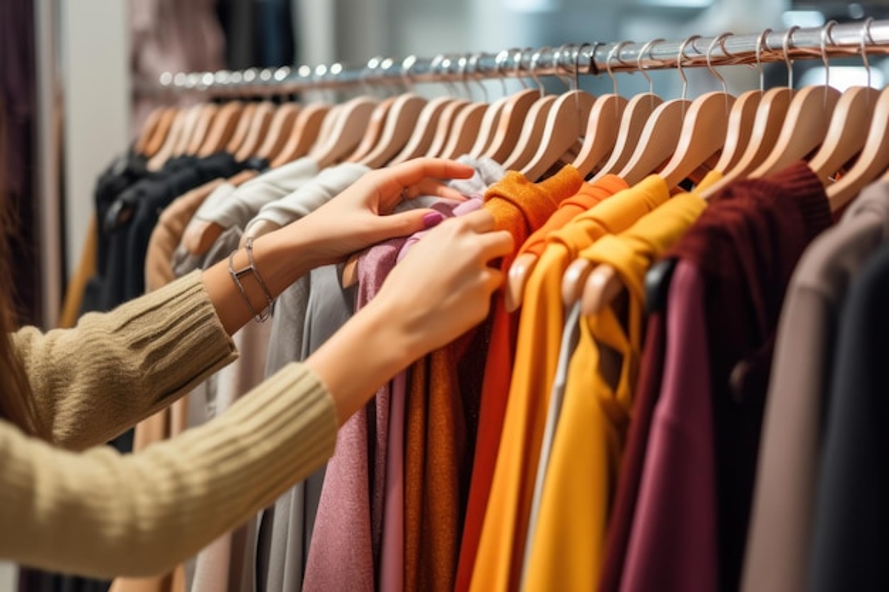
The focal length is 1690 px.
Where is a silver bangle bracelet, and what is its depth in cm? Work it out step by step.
Pixel: (259, 280)
Endpoints: (244, 243), (264, 321)
Size in the image = √((264 − 244)² + (321 − 243)²) = 81 px
Actual size ≈ 7.1 cm
Depth = focal length × actual size ÷ size in the image = 1690 × 7.1 ÷ 81 = 148.1 cm
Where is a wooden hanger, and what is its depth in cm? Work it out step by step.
Pixel: (760, 124)
Endpoints: (710, 198), (798, 27)
Size in the image = √((798 − 710)² + (198 − 27)²) = 192 px
Actual size ≈ 15.6 cm
Depth = focal length × actual size ÷ size in the image = 1690 × 15.6 ÷ 192 = 137.3 cm
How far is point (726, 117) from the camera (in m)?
1.418
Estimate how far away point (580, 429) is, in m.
1.169
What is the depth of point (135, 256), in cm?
179.1
